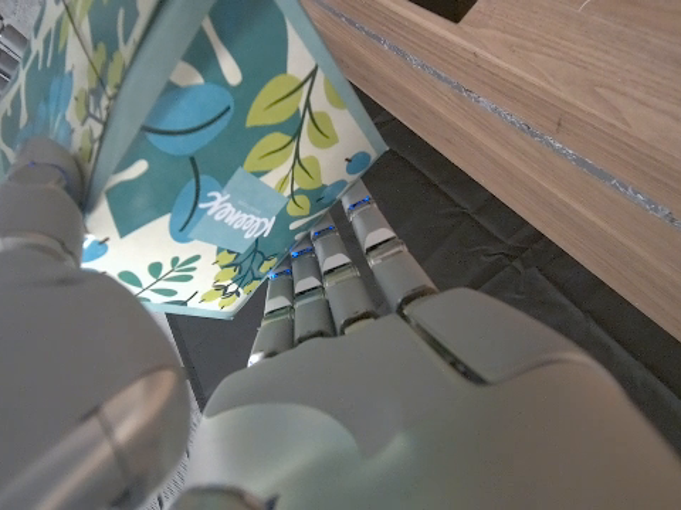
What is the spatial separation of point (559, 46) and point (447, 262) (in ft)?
1.348

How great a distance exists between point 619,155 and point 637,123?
0.044m

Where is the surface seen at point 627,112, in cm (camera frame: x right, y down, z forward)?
(20.1, -9.3, 25.5)

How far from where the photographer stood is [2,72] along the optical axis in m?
0.265

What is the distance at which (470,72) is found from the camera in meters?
0.371

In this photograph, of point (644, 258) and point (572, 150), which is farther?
point (644, 258)

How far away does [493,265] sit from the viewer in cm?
60.2

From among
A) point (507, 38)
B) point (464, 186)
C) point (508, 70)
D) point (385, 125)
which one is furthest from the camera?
point (385, 125)

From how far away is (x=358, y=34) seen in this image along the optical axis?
21.30 inches

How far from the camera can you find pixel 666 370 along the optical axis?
0.489m

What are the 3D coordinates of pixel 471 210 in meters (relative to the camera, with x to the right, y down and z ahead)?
(0.241, -0.077, 0.635)

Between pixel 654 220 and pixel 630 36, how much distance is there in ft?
0.601

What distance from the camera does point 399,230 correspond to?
68.6 centimetres

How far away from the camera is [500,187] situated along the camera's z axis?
564mm

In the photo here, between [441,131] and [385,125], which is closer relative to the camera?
[441,131]

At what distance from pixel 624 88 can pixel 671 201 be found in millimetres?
109

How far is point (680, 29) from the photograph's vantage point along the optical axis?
0.189m

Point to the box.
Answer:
[210, 156]
